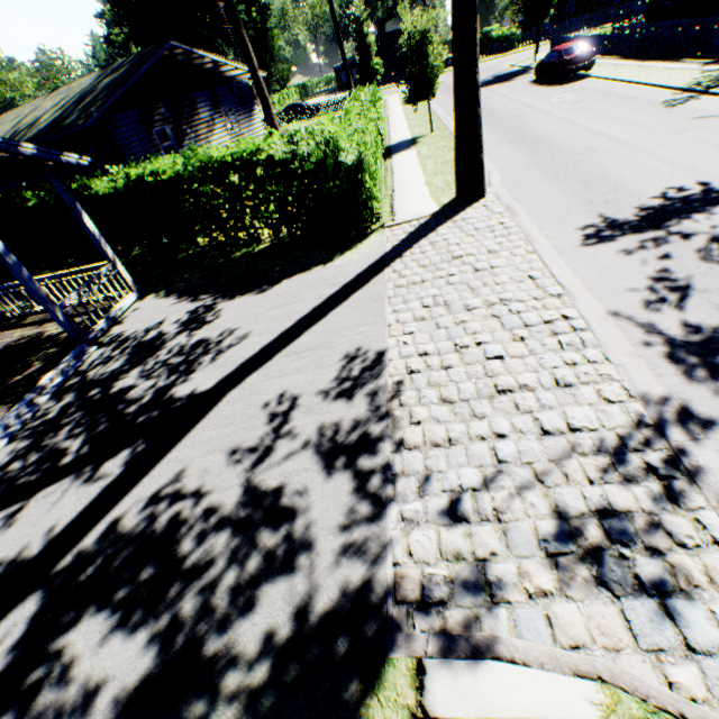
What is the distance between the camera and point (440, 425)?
4.89 meters

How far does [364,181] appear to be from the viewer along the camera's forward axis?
1008 centimetres

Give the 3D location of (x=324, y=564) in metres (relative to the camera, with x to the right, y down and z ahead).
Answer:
(-0.38, 2.22, 3.90)

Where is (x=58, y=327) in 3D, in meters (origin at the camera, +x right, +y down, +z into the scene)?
(-8.67, -0.92, 10.37)

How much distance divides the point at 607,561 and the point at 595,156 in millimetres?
12561

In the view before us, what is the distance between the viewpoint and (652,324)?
5.43 metres

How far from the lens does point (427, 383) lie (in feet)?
18.2

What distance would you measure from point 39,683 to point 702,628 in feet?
20.1

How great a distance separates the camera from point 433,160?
15.0 meters

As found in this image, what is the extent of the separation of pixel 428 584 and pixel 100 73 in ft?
96.3

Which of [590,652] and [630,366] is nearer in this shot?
[590,652]

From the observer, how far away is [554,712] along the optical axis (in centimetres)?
265

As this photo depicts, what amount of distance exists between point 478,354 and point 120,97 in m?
21.1

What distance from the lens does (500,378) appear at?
5.23 metres

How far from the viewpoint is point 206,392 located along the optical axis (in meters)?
6.67

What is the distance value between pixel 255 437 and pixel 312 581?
7.74ft

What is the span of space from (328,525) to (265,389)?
9.43 ft

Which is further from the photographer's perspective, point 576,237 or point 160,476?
point 576,237

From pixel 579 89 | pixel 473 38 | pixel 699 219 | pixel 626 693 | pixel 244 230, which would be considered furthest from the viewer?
pixel 579 89

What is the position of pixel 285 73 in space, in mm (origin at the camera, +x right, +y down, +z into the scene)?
(-13996, -54379, 68375)

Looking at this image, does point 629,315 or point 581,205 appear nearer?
point 629,315

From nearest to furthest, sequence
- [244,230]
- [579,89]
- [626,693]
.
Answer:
[626,693] < [244,230] < [579,89]

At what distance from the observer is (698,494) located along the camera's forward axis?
141 inches
